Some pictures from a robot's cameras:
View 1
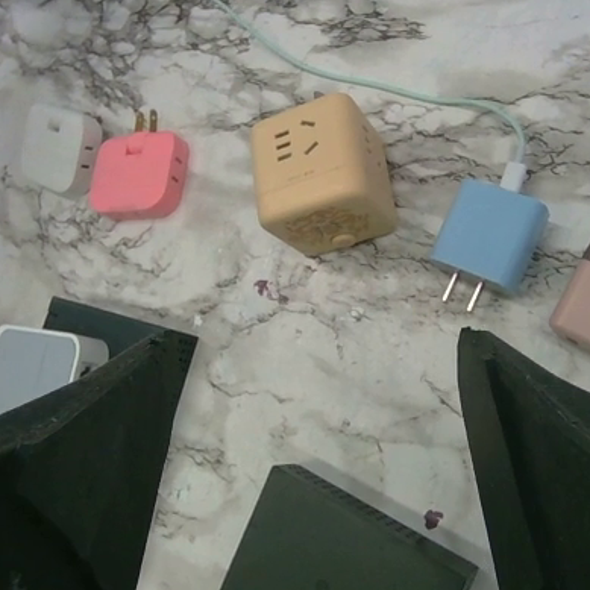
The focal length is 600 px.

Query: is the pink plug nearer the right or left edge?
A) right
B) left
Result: B
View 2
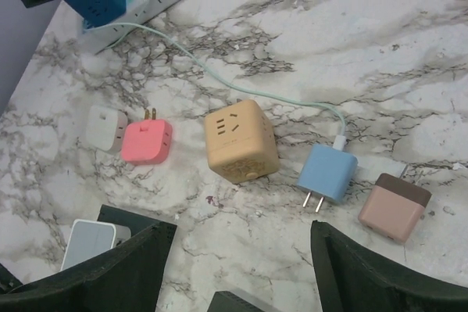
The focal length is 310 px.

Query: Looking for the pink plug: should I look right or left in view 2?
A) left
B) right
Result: A
